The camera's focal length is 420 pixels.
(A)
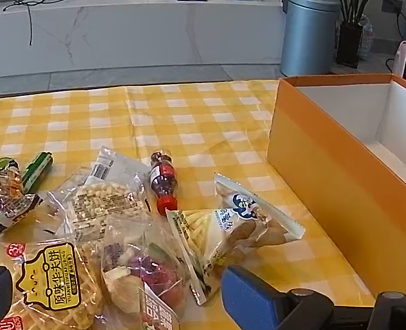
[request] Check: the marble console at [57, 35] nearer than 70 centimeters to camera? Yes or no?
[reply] No.
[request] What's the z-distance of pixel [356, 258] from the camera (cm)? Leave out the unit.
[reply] 39.3
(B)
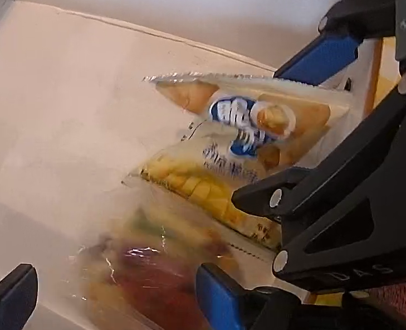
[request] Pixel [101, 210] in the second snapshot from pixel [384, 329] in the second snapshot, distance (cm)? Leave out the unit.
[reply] 19.0
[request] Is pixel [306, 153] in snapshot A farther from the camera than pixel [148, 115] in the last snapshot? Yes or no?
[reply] Yes.
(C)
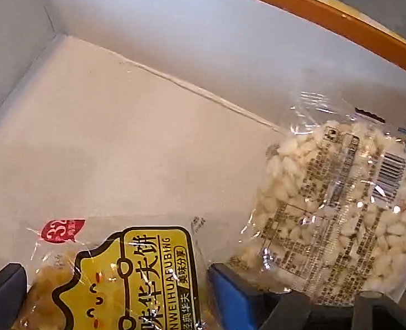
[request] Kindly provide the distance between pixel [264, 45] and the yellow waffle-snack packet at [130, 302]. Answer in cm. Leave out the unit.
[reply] 15.2
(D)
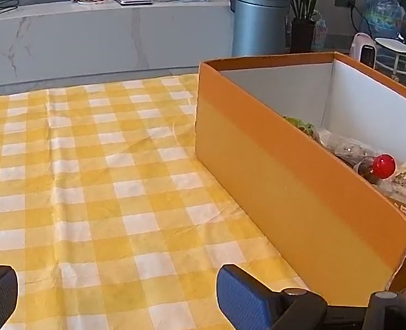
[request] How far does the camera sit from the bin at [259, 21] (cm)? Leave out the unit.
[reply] 168.5
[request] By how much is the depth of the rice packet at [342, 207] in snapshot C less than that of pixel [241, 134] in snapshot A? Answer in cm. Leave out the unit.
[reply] 43.8
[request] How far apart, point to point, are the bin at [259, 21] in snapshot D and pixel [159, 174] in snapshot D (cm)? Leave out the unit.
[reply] 141.3
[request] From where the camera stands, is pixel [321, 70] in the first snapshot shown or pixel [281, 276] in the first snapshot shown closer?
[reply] pixel [281, 276] in the first snapshot shown
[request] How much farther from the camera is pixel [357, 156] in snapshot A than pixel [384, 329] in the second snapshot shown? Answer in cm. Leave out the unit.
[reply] 29.7
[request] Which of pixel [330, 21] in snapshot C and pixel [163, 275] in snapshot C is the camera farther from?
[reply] pixel [330, 21] in snapshot C
